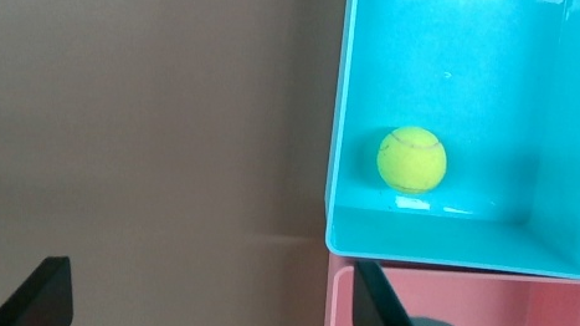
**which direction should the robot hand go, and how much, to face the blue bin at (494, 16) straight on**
Shift it 26.3 cm to the right and 10.2 cm up.

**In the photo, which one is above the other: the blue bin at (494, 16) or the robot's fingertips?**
The blue bin at (494, 16) appears above the robot's fingertips in the photo.

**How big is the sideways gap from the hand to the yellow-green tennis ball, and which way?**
Best guess: 16.7 cm to the right.

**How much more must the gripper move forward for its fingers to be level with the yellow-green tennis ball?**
Approximately 28.2 cm.

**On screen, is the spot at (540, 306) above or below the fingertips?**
In the image, the spot at (540, 306) is below the fingertips.

